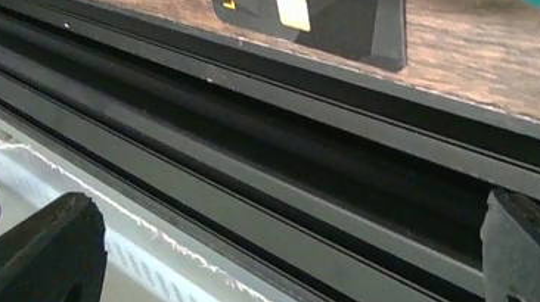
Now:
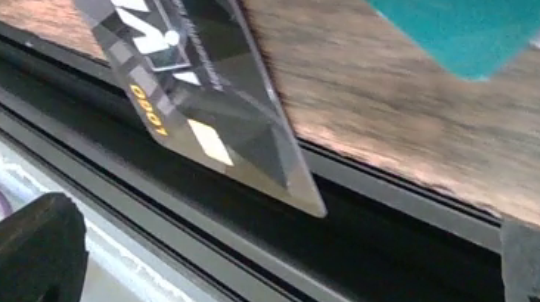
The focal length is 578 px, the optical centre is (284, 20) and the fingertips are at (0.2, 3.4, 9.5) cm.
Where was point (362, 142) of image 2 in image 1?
[431, 74]
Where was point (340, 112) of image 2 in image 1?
[418, 49]
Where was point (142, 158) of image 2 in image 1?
[186, 120]
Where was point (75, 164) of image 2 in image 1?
[103, 133]
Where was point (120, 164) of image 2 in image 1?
[164, 125]
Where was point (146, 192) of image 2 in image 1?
[183, 150]
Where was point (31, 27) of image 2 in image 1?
out of view
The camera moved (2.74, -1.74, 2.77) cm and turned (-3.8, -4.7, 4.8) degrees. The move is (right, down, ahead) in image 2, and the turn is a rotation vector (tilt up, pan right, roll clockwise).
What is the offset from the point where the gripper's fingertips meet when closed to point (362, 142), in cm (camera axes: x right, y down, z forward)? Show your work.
Same point in image 1: (431, 74)
Lens distortion: small
With the camera's turn undone = (431, 74) rotated by (3.8, 4.7, -4.8) degrees = (485, 22)
Disparity in x = 485 − 362 = 123 px
Pixels from centre = 485 − 284 = 201 px
Depth = (focal length × move right − pixels from centre × move ahead) / disparity = (578 × 2.74 − 201 × 2.77) / 123 = (1583.72 − 556.77) / 123 = 1026.95 / 123 = 8.3 cm
Right of the camera = (x − centre x) × depth / focal length = (362 − 284) × 8.3 / 578 = 1.1 cm
Down from the camera = (y − centre y) × depth / focal length = (142 − 20) × 8.3 / 578 = 1.8 cm
From the fingertips = (right, down, depth) − fingertips = (1.1, 1.8, 8.3) − (0.2, 3.4, 9.5) = (0.9, -1.6, -1.2) cm
If I closed now, would that point be between the fingertips? no
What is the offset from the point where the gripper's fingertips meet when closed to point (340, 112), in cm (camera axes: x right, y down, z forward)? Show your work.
Same point in image 1: (418, 49)
Lens distortion: small
With the camera's turn undone = (418, 49) rotated by (3.8, 4.7, -4.8) degrees = (469, -3)
Disparity in x = 469 − 340 = 129 px
Pixels from centre = 469 − 284 = 185 px
Depth = (focal length × move right − pixels from centre × move ahead) / disparity = (578 × 2.74 − 185 × 2.77) / 129 = (1583.72 − 512.45) / 129 = 1071.27 / 129 = 8.3 cm
Right of the camera = (x − centre x) × depth / focal length = (340 − 284) × 8.3 / 578 = 0.8 cm
Down from the camera = (y − centre y) × depth / focal length = (112 − 20) × 8.3 / 578 = 1.3 cm
From the fingertips = (right, down, depth) − fingertips = (0.8, 1.3, 8.3) − (0.2, 3.4, 9.5) = (0.6, -2.1, -1.2) cm
If I closed now, would that point be between the fingertips? no
